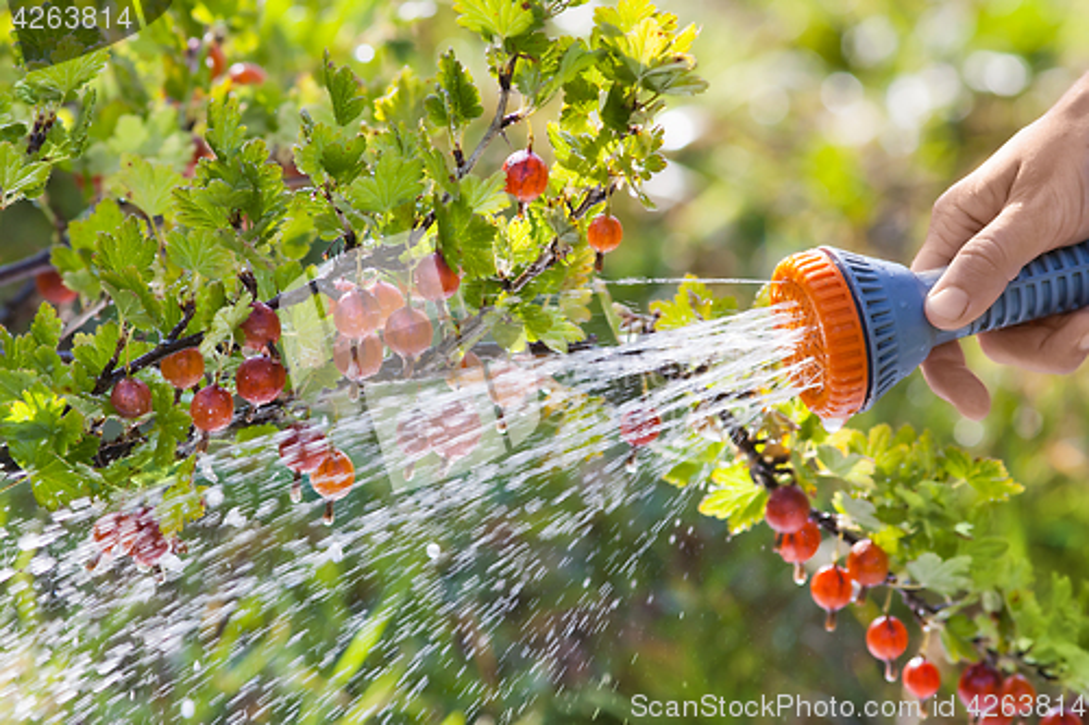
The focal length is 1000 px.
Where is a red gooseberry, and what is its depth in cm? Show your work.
Location: (301, 453)
Opposite edges: (295, 501), (306, 427)
Apparent size = sqrt((306 - 295)**2 + (501 - 427)**2) = 75 px
True size ~ 2.2 cm
Distance = focal length * true size / apparent size = 1000 * 2.2 / 75 = 29.3 cm
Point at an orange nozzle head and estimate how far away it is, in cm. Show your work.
Location: (824, 334)
Opposite edges: (802, 253), (843, 419)
Apparent size = sqrt((843 - 802)**2 + (419 - 253)**2) = 171 px
True size ~ 5.2 cm
Distance = focal length * true size / apparent size = 1000 * 5.2 / 171 = 30.4 cm
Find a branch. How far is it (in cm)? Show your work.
Location: (817, 517)
Opposite edges: (719, 399), (931, 617)
Apparent size = sqrt((931 - 719)**2 + (617 - 399)**2) = 304 px
True size ~ 11.0 cm
Distance = focal length * true size / apparent size = 1000 * 11.0 / 304 = 36.2 cm
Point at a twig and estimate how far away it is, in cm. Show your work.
Location: (482, 144)
Opposite edges: (412, 244), (517, 57)
Apparent size = sqrt((517 - 412)**2 + (244 - 57)**2) = 214 px
True size ~ 5.6 cm
Distance = focal length * true size / apparent size = 1000 * 5.6 / 214 = 26.2 cm
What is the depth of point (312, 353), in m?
0.278
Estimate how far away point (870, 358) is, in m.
0.305
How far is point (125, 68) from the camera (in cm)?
44.0
